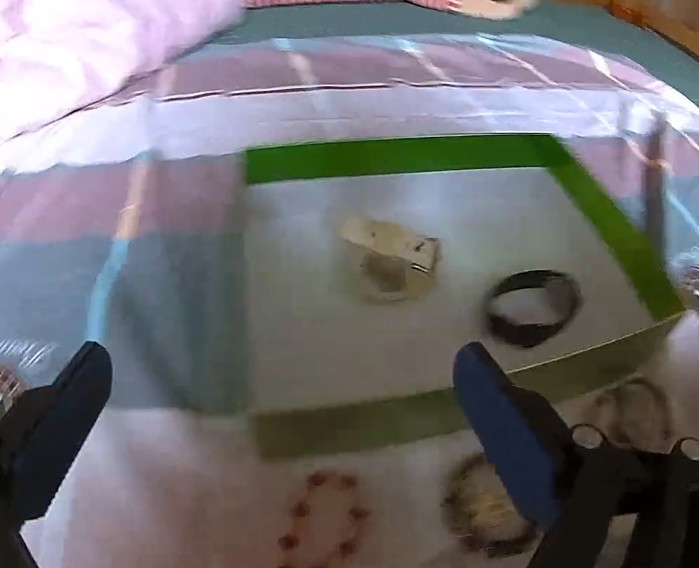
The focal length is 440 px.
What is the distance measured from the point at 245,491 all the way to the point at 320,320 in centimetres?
12.4

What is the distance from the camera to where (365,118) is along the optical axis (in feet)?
1.576

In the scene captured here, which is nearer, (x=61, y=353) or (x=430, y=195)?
(x=61, y=353)

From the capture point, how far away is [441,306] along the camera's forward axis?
0.307 meters

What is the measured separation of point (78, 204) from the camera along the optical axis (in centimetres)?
35.0

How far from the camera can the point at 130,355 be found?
0.258 m

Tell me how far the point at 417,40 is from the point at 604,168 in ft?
1.330

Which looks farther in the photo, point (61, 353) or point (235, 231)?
point (235, 231)

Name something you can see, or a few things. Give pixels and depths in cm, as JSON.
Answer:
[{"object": "green-rimmed box", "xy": [394, 153], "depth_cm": 32.7}]

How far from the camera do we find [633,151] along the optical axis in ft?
1.579

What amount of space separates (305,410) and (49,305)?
23.2cm

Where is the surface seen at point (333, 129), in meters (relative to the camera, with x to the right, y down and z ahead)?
(-0.015, -0.171, 0.462)

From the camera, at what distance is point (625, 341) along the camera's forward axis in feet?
0.678

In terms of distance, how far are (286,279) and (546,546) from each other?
27.5cm

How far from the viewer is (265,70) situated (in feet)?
1.864

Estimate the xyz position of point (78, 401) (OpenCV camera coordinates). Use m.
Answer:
(-0.059, 0.029, 0.081)

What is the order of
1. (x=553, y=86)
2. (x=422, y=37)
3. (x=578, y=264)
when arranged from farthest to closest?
(x=422, y=37)
(x=553, y=86)
(x=578, y=264)

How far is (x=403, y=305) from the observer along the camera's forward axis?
12.03 inches
